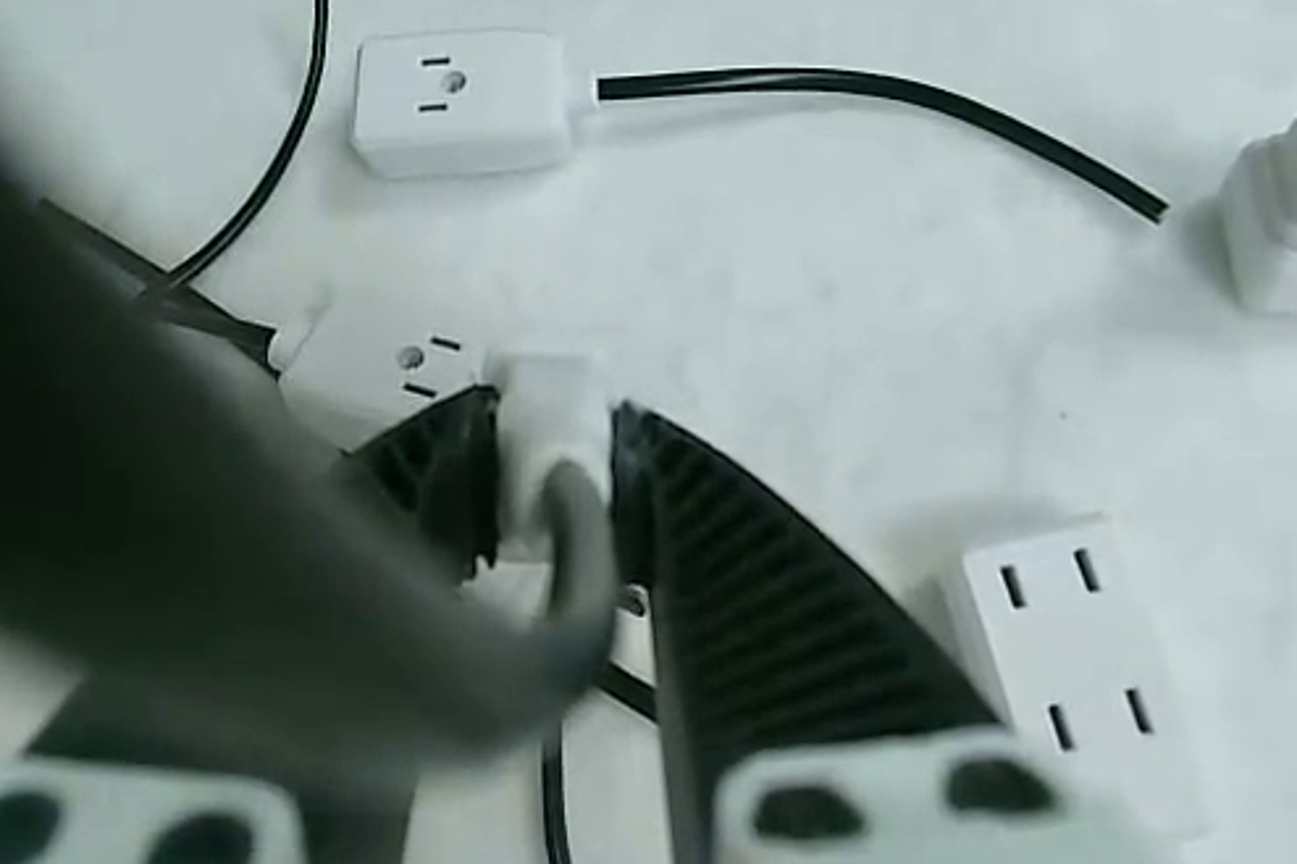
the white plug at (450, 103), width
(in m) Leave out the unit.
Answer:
0.032
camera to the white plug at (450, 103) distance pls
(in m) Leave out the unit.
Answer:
0.273
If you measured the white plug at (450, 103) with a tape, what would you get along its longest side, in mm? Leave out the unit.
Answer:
55
